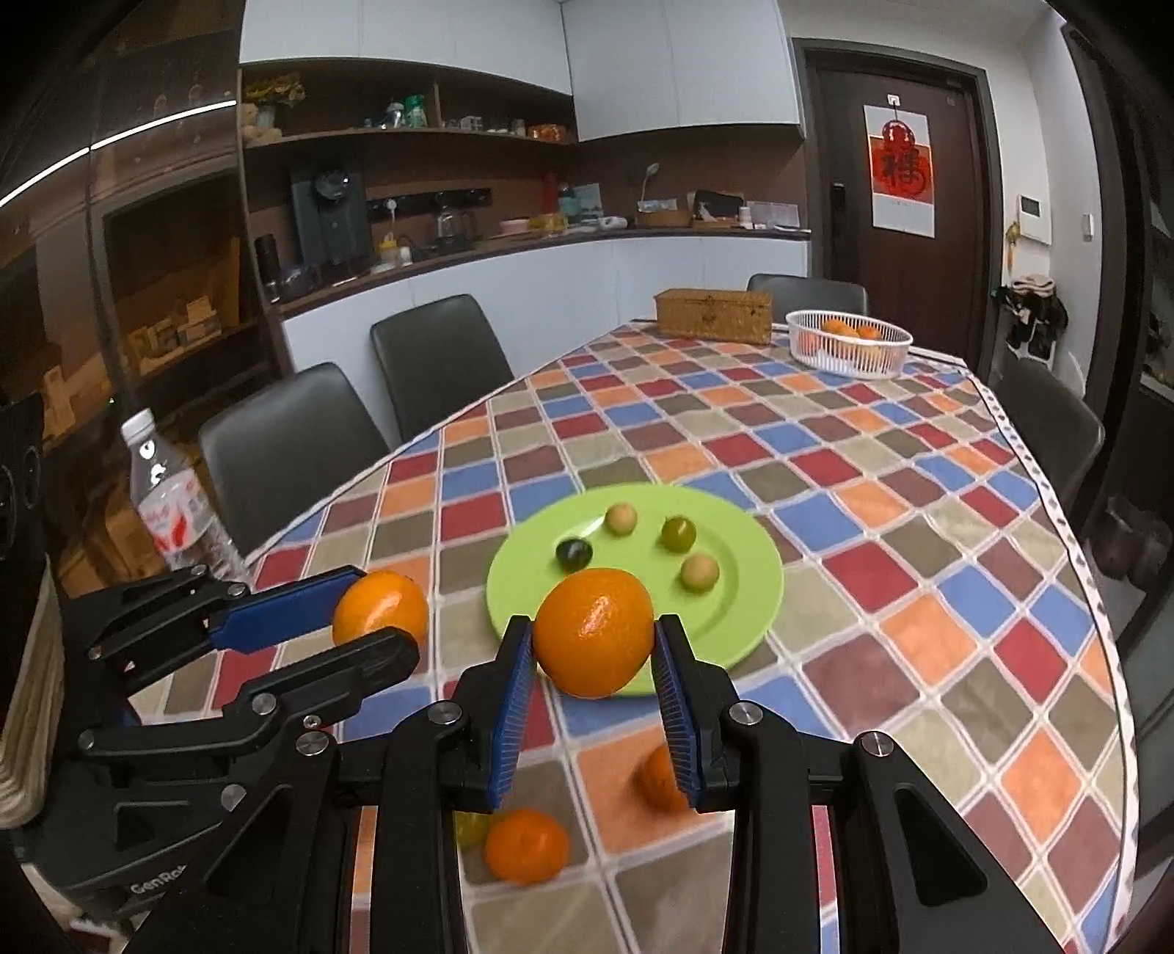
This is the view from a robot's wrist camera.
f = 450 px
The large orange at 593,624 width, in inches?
1.2
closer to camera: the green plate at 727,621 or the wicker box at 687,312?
green plate
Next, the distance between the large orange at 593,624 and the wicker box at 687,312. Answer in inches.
36.9
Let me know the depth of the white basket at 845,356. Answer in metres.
0.685
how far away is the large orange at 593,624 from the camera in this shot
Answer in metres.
0.107
